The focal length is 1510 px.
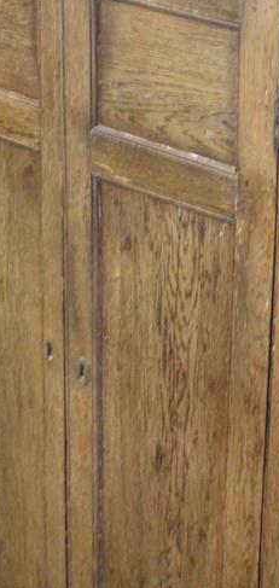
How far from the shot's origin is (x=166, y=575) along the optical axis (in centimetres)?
189

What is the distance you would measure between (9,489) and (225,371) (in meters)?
0.49

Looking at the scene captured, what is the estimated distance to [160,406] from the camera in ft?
5.96

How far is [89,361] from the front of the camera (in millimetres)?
1872

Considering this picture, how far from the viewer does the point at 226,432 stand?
1744 millimetres

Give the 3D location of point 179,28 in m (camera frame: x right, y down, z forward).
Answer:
(0.04, -0.28, 1.61)

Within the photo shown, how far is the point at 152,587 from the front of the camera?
1917mm

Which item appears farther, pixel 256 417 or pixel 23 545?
pixel 23 545

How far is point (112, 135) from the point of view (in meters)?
1.73

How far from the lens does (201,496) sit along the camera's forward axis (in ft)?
5.94

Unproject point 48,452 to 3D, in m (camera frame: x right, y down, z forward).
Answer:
(-0.12, 0.21, 1.99)

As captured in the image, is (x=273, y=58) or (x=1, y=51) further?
(x=1, y=51)

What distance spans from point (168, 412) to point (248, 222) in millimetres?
305

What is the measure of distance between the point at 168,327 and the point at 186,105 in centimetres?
28

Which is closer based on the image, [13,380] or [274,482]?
[274,482]

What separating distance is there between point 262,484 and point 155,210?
33 centimetres

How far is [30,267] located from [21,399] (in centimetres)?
20

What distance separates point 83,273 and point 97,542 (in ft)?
1.22

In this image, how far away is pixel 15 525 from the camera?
2096mm

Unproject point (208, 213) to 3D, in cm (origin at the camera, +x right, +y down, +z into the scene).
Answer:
(8, -9, 166)

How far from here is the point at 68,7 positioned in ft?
5.63
